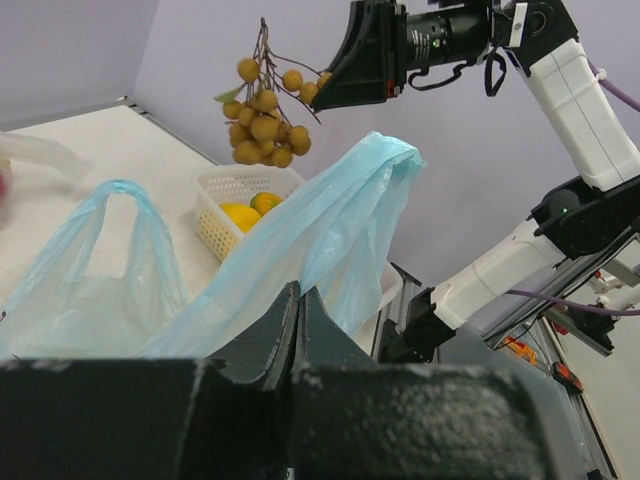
<question>distance camera the point at (170, 377)
Answer in millimetres. No need to be exact.</question>
<answer>32</answer>
<question>Is it the point at (533, 82) or the point at (103, 122) that's farther from the camera?</question>
<answer>point at (103, 122)</answer>
<question>Looking at this photo, what's the depth of the point at (142, 74), in millimetres? No need to be exact.</question>
<answer>894</answer>
